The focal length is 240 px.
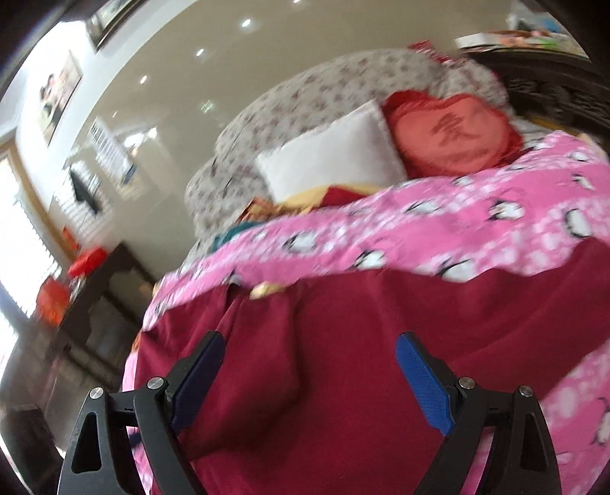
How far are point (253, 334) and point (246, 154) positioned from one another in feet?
2.309

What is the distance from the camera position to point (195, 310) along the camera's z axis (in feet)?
0.991

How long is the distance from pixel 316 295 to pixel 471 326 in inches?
6.45

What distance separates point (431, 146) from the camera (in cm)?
50.7

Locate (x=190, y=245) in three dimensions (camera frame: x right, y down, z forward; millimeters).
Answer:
(-739, -157, 1359)

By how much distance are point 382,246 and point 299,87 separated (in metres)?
0.665

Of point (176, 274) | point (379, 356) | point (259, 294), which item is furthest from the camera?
point (176, 274)

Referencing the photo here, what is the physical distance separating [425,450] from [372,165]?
60.4 cm

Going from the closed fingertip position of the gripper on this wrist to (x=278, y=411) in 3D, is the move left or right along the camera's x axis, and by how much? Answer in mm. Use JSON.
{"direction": "left", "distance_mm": 23}

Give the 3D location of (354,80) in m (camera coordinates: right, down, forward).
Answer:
(0.153, -0.604, 0.557)

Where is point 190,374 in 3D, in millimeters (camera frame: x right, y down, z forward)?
(-44, 39, 74)

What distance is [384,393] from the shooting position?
145 mm

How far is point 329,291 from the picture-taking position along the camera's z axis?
25.5 cm

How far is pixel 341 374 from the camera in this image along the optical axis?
17.4cm

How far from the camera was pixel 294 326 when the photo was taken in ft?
0.764

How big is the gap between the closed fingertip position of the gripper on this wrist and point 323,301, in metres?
0.118

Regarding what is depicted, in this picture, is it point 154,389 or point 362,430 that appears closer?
point 154,389

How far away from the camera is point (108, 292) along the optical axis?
1.722m

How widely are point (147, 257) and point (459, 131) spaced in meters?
1.914

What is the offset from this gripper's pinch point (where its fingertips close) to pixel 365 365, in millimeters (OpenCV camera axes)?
(45, 38, 41)

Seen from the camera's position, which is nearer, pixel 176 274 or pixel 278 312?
pixel 278 312

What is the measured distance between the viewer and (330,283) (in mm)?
265

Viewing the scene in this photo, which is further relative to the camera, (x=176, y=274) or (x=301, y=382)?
(x=176, y=274)

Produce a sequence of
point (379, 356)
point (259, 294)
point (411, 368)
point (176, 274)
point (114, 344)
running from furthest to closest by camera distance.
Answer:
point (114, 344)
point (176, 274)
point (259, 294)
point (379, 356)
point (411, 368)

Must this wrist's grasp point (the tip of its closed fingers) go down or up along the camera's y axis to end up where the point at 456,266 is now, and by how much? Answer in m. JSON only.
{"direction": "up", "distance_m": 0.040}

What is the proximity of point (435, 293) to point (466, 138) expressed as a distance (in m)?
0.536

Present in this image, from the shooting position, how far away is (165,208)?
1.196m
